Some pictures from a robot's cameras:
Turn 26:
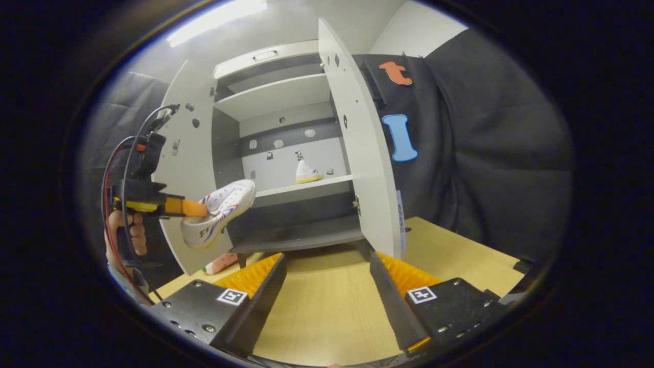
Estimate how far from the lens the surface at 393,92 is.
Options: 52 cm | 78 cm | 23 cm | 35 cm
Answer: 78 cm
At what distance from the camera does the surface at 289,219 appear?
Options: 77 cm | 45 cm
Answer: 77 cm
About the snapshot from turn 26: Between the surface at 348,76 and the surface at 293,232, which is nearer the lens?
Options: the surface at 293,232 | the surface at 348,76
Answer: the surface at 348,76
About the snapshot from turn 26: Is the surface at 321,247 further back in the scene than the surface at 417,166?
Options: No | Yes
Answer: No
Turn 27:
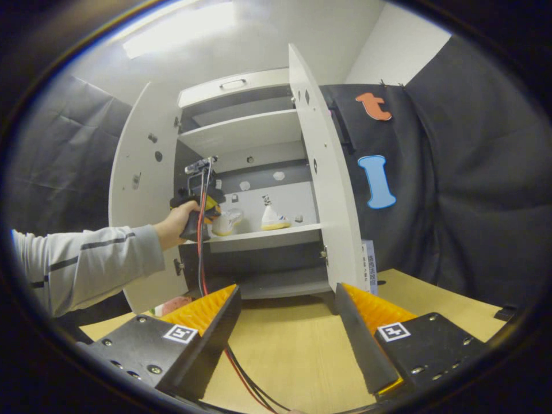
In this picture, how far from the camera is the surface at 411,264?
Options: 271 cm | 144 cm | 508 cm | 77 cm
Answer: 77 cm
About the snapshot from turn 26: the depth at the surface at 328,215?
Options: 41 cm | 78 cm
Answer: 78 cm
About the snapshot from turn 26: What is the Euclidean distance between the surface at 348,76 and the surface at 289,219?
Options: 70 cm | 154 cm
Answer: 70 cm
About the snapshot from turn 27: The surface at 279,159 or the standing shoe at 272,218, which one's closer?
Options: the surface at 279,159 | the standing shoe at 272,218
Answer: the standing shoe at 272,218
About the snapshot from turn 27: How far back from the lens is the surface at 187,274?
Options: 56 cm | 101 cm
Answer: 56 cm
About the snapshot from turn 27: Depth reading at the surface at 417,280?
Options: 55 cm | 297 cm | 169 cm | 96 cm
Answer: 55 cm
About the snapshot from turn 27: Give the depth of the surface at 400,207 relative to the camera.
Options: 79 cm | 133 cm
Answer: 79 cm
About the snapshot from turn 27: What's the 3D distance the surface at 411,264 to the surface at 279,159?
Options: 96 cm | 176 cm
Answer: 96 cm
